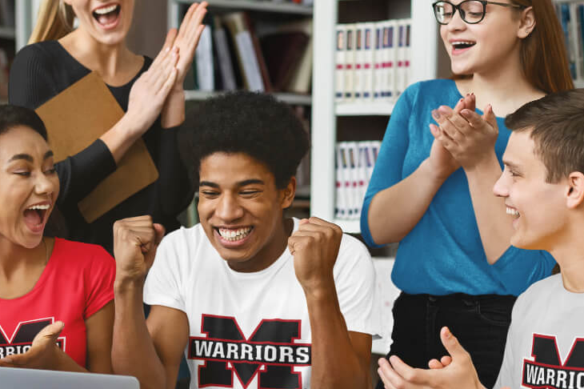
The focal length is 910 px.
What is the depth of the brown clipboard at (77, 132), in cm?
222.7
